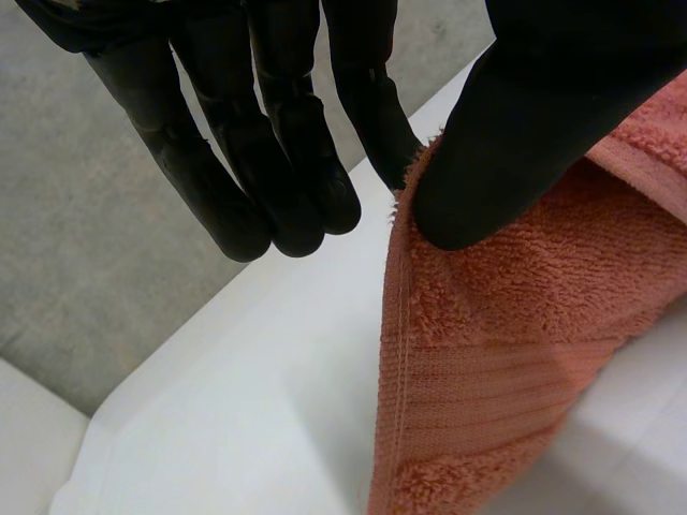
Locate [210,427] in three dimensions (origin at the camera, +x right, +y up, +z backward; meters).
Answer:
(-0.107, -0.134, -0.337)

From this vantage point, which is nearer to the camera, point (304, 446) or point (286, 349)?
point (304, 446)

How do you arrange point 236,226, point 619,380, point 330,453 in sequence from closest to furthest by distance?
1. point 236,226
2. point 619,380
3. point 330,453

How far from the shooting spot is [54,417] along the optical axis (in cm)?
51.7

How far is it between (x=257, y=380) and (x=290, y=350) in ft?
0.12

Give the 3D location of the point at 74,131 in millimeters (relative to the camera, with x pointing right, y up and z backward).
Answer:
(-334, 161, -516)

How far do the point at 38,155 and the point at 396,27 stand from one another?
20.96 inches

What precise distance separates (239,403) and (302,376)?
0.208 feet

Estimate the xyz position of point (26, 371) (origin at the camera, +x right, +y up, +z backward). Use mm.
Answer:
(-415, -144, -544)

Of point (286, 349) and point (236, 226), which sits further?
point (286, 349)

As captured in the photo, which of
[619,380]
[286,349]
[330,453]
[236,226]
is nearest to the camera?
[236,226]

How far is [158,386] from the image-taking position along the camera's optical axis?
0.48 meters

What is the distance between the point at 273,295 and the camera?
46.5 cm

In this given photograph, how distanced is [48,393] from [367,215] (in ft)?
1.55

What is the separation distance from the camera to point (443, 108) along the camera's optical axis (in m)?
0.59

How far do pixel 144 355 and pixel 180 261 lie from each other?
0.14m

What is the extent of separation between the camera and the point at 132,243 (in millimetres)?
566

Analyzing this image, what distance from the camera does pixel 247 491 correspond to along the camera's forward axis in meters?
0.26

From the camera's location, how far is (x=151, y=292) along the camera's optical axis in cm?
58.8

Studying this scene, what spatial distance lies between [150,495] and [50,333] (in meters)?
0.34

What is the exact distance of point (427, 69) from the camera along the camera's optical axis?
2.250 ft

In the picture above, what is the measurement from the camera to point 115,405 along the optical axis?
1.731ft

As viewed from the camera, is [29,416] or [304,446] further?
[29,416]
